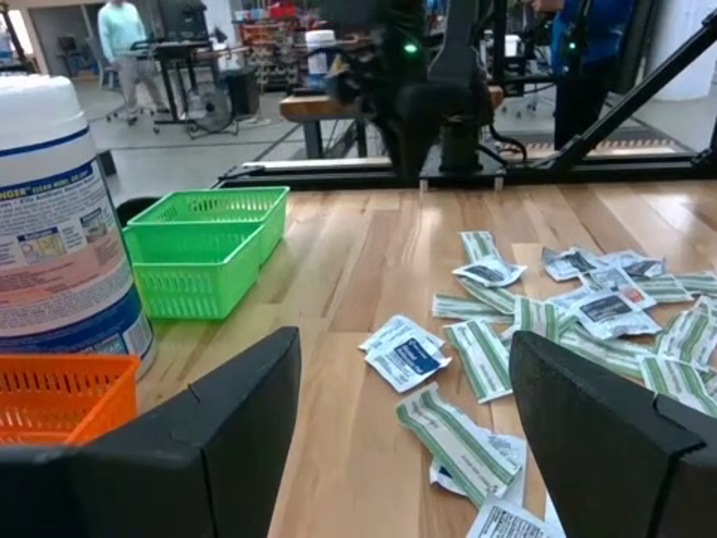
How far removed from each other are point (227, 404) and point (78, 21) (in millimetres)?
5605

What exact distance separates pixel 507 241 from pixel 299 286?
0.790 feet

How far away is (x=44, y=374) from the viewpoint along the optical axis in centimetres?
31.5

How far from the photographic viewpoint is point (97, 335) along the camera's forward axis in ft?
1.095

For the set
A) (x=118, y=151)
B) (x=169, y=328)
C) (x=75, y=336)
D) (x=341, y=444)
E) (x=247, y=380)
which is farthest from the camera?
(x=118, y=151)

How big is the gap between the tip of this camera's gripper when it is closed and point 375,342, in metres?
0.284

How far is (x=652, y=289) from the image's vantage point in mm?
427

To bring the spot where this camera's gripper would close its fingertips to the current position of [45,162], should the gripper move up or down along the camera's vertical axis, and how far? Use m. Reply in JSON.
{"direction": "up", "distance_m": 0.082}

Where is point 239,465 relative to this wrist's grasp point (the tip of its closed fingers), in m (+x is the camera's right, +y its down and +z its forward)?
(-0.030, 0.007, -0.041)

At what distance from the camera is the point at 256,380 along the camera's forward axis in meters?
0.078

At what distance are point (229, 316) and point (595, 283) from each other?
339 mm

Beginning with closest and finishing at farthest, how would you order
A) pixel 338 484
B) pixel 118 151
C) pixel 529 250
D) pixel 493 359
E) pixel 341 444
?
pixel 338 484, pixel 341 444, pixel 493 359, pixel 529 250, pixel 118 151

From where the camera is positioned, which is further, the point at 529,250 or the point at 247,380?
the point at 529,250

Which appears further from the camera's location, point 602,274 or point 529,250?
point 529,250

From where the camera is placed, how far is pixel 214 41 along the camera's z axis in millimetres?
4296

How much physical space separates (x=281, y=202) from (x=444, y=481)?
0.385m

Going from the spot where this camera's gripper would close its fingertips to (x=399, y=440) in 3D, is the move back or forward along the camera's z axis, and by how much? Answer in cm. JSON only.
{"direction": "forward", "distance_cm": 19.1}

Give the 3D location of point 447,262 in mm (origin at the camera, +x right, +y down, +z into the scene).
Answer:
(95, -7, 514)

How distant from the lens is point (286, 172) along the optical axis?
2.824 ft

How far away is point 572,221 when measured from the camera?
0.589 m

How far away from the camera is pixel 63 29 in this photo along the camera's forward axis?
4480 millimetres

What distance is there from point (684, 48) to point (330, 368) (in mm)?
638

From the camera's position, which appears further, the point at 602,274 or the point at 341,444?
the point at 602,274

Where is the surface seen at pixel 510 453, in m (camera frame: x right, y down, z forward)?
(0.090, 0.109, 0.282)

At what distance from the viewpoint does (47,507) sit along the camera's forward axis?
0.035m

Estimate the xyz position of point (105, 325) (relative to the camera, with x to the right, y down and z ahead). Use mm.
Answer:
(-174, 39, 336)

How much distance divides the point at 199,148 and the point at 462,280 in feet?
13.050
